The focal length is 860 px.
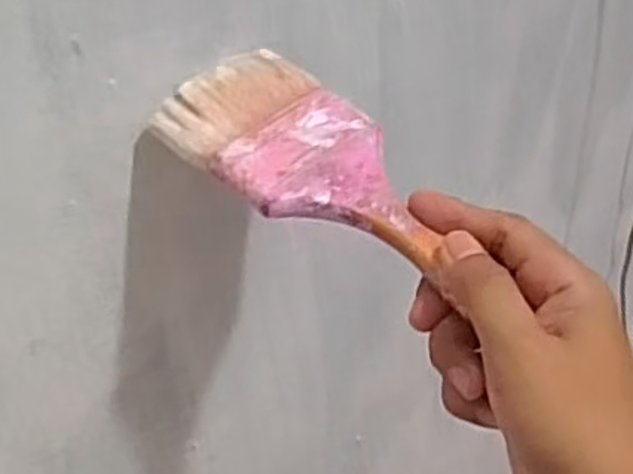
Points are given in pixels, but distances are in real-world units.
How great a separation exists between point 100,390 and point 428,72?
0.266 meters

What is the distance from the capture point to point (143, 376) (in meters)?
0.504

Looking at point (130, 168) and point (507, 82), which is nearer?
point (130, 168)

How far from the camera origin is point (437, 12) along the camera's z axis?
0.519m

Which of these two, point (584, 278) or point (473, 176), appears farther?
point (473, 176)

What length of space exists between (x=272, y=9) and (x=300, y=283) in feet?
0.614

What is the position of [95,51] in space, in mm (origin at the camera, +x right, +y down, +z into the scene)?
(-94, -81, 381)

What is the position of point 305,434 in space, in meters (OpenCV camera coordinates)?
(-0.006, 0.141, 0.646)

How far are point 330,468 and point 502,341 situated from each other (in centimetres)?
41.7

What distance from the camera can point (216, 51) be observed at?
0.422 m

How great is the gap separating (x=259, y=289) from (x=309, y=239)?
0.136ft

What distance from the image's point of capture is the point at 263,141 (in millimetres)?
393

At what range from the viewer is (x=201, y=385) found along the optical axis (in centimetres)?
54.2

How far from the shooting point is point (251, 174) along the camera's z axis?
0.381 meters

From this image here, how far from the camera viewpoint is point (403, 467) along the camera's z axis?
0.782m

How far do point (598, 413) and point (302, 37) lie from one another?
0.250 metres

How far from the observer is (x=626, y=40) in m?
0.713

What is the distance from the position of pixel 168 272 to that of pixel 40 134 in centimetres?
11.8

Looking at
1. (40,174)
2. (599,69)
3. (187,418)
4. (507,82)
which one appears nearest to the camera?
(40,174)

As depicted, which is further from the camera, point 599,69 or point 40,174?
point 599,69

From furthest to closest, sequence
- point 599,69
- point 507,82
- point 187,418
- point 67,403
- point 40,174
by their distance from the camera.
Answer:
1. point 599,69
2. point 507,82
3. point 187,418
4. point 67,403
5. point 40,174

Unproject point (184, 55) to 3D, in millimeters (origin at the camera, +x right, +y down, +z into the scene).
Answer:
(-61, -86, 411)

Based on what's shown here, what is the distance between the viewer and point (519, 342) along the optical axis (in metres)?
0.312
